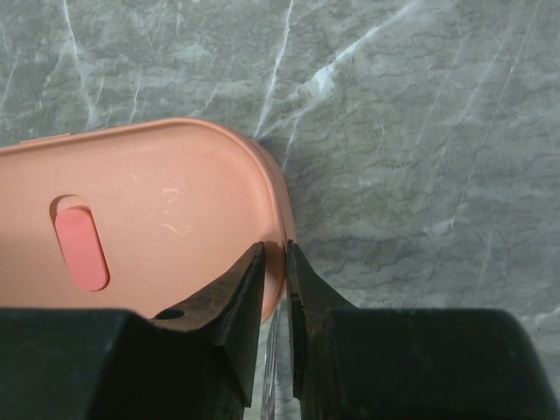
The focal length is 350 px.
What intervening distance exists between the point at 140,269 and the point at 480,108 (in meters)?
0.19

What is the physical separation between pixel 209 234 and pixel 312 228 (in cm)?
6.9

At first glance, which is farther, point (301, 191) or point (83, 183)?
point (301, 191)

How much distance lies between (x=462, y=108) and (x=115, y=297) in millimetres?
199

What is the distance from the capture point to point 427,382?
0.03m

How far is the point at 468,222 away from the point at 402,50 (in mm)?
100

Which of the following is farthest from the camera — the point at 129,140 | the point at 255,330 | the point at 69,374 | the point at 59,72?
the point at 59,72

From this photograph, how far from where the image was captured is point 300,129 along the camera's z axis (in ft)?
0.63

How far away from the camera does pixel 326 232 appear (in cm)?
19.7

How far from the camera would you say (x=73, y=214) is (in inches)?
5.97

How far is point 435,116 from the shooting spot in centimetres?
18.3

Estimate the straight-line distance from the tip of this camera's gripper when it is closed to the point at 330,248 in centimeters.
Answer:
5.7

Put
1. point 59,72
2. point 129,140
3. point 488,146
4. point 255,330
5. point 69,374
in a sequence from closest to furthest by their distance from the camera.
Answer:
point 69,374
point 255,330
point 129,140
point 488,146
point 59,72

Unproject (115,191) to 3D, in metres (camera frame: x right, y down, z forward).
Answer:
(-0.074, -0.007, 0.148)

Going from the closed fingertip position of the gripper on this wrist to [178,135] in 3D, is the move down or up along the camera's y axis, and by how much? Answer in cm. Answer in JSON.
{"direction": "up", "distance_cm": 4.8}

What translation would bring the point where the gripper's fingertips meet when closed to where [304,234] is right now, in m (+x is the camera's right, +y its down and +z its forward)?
(0.015, -0.004, 0.049)

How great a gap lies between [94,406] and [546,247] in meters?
0.22

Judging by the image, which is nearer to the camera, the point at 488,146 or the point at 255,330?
the point at 255,330

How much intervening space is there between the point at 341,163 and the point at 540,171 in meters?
0.10

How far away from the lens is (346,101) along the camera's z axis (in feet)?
0.62

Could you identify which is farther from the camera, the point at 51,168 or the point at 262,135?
the point at 262,135

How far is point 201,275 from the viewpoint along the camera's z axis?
15.3 cm

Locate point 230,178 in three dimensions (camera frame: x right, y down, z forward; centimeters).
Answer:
(-2.3, -1.2, 14.2)

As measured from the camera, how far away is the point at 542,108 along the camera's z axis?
17.6 centimetres

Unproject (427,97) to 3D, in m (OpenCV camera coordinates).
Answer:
(0.075, -0.059, 0.183)

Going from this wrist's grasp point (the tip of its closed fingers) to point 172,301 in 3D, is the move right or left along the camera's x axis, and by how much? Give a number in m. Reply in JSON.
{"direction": "left", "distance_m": 0.047}

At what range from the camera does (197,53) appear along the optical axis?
7.76 inches
